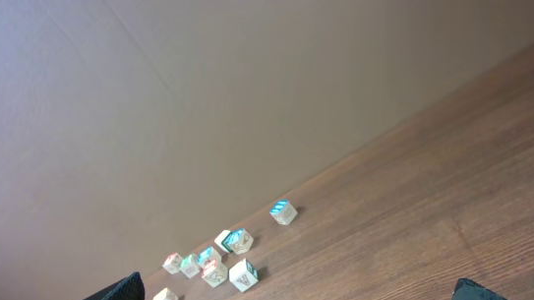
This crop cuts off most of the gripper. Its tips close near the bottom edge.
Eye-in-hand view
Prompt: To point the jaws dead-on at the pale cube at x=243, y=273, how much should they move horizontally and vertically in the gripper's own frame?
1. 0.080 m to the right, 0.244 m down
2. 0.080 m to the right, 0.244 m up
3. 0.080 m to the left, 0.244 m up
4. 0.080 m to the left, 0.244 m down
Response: 4

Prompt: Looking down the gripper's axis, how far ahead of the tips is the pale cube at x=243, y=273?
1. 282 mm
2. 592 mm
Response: 1

